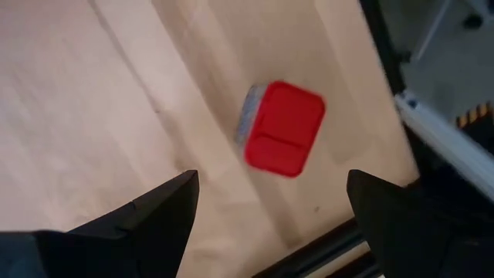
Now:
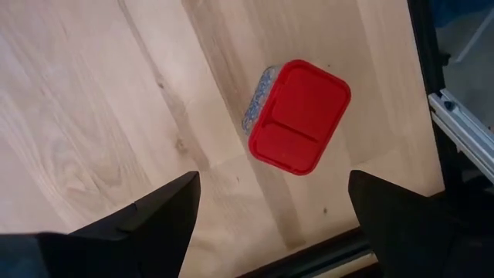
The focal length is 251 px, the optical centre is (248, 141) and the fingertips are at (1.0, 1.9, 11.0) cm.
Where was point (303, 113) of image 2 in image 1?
[288, 124]
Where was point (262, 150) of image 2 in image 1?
[255, 159]
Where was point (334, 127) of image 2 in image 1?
[316, 134]
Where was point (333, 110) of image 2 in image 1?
[313, 120]
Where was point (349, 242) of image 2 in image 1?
[342, 234]
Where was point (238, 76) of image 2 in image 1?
[226, 97]
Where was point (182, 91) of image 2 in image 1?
[176, 114]
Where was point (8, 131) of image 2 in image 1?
[15, 169]
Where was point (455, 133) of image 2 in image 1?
[421, 128]
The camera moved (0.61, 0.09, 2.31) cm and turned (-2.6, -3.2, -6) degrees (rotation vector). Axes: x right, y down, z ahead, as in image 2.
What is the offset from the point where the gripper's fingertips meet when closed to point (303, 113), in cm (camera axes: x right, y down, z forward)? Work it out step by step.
Match in image 1: (288, 124)
Lens distortion: small
Without the rotation = (288, 124) rotated by (2.6, 3.2, 6) degrees = (305, 117)
Shift in y = 117 − 113 = 4 px, too small to triangulate
Estimated depth ≈ 14.9 cm
Right of the camera = (x − centre x) × depth / focal length = (303 − 248) × 14.9 / 251 = 3.3 cm
Down from the camera = (y − centre y) × depth / focal length = (113 − 141) × 14.9 / 251 = -1.7 cm
From the fingertips = (right, down, depth) − fingertips = (3.3, -1.7, 14.9) − (1.0, 1.9, 11.0) = (2.3, -3.6, 3.9) cm
Between the fingers? no
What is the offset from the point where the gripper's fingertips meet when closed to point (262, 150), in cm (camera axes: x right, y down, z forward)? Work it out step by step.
Match in image 1: (255, 159)
Lens distortion: small
Without the rotation = (255, 159) rotated by (2.6, 3.2, 6) degrees = (268, 149)
Shift in x = 268 − 262 = 6 px, too small to triangulate
Estimated depth ≈ 15.3 cm
Right of the camera = (x − centre x) × depth / focal length = (262 − 248) × 15.3 / 251 = 0.9 cm
Down from the camera = (y − centre y) × depth / focal length = (150 − 141) × 15.3 / 251 = 0.5 cm
From the fingertips = (right, down, depth) − fingertips = (0.9, 0.5, 15.3) − (1.0, 1.9, 11.0) = (-0.1, -1.4, 4.3) cm
Between the fingers? no
